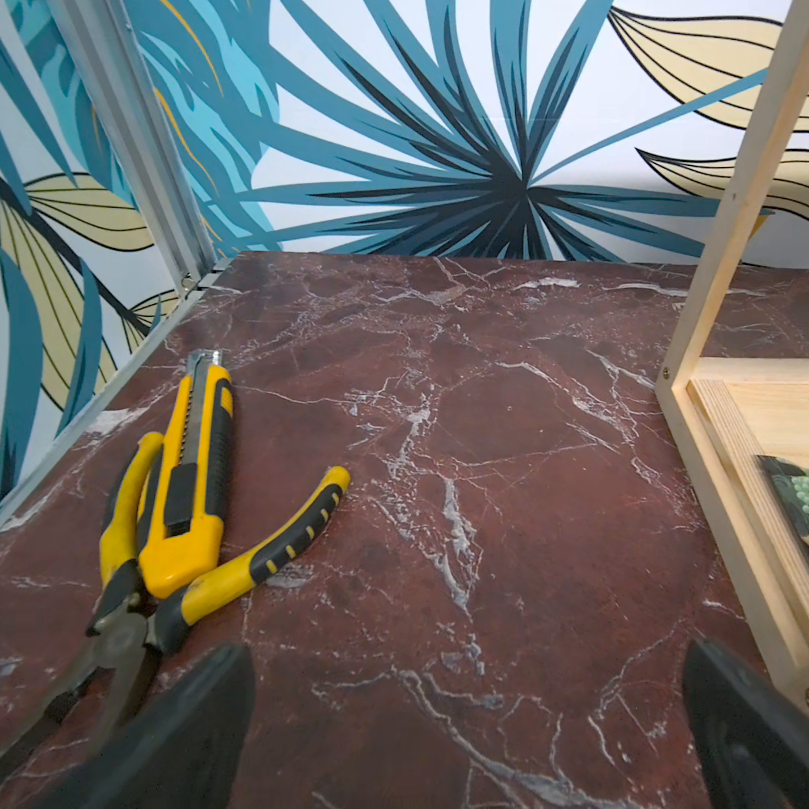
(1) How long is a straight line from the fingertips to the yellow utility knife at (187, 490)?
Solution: 6.9 inches
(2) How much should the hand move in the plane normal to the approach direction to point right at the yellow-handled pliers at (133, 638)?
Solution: left 5.0 inches and down 2.6 inches
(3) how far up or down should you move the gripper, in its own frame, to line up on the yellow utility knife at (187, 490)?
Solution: down 1.6 inches
